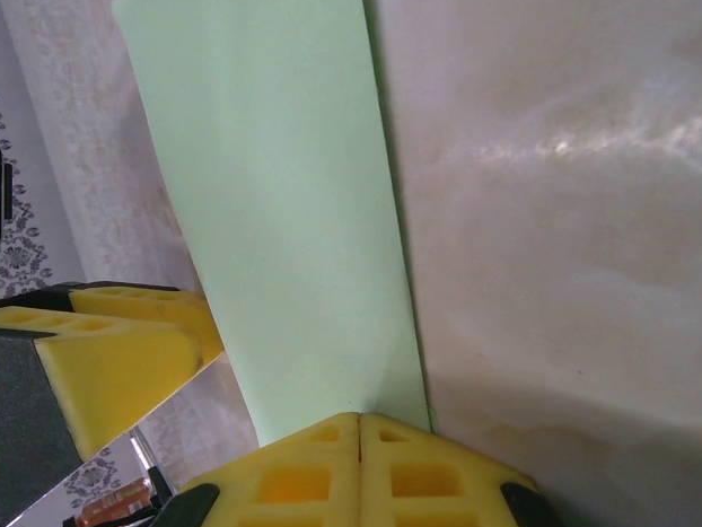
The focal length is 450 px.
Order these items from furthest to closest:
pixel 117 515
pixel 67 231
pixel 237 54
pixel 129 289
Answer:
pixel 67 231 > pixel 117 515 > pixel 129 289 > pixel 237 54

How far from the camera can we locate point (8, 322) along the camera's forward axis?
0.132 m

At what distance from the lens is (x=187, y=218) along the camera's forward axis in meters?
0.157

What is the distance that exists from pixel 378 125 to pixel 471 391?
4.4 centimetres

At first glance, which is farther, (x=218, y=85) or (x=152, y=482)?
(x=152, y=482)

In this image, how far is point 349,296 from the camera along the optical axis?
8.5 cm

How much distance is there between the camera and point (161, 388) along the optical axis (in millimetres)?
128

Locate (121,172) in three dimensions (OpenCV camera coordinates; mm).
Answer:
(-123, -49, 238)

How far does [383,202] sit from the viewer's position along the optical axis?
0.072 metres

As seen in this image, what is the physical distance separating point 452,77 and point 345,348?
2.21 inches

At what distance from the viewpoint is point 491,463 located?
6.8 centimetres

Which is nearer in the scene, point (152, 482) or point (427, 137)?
point (427, 137)

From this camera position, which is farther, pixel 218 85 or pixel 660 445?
pixel 218 85

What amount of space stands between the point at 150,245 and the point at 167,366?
0.379ft

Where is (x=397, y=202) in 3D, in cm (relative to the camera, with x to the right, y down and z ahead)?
(0.7, -1.0, 7.1)

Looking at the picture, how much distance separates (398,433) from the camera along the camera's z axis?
80mm

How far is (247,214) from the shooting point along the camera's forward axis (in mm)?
113

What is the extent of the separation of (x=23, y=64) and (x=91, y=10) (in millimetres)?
425

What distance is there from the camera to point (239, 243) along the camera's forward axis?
0.122 meters

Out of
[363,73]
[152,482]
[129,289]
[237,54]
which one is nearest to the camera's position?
[363,73]

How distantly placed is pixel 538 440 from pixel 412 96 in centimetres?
5.1

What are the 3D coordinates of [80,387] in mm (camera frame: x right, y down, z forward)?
(-71, 32, 115)

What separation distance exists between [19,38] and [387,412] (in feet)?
1.927
